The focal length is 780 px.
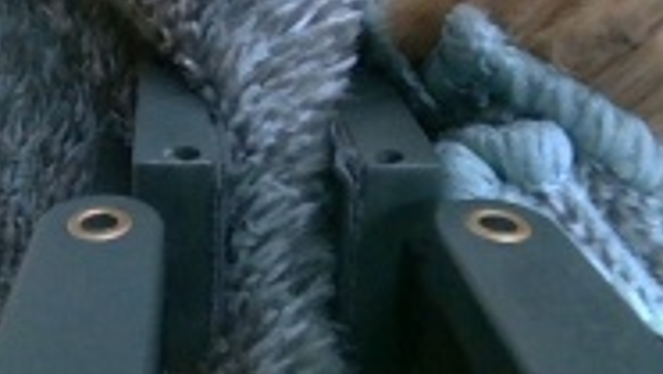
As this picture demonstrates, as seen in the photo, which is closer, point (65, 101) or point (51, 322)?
point (51, 322)

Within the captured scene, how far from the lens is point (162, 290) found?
68 mm

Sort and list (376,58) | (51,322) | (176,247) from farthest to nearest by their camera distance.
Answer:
1. (376,58)
2. (176,247)
3. (51,322)

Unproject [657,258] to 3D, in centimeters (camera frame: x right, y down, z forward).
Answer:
(3.7, 0.8, 9.9)

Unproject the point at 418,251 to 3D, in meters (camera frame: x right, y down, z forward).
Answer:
(0.009, 0.006, 0.082)

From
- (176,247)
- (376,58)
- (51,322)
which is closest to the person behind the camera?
(51,322)

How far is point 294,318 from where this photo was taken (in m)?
0.087

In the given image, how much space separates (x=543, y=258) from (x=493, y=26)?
0.133 ft

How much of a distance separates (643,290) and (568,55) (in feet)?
0.101

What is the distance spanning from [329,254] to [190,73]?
0.028 metres

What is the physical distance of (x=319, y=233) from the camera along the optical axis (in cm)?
9.0

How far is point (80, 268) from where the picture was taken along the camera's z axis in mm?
66

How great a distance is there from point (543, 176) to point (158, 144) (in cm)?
4.7

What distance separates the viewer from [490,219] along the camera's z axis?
0.264 feet

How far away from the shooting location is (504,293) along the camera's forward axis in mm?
69

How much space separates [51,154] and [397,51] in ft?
0.165

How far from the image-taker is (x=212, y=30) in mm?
92

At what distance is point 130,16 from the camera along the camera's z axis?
0.326ft

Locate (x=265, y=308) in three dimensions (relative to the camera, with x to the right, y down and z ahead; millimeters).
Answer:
(-8, 13, 87)

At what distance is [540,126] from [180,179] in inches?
1.84

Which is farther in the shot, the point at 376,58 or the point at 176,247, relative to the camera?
the point at 376,58

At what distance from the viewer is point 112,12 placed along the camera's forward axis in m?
0.103
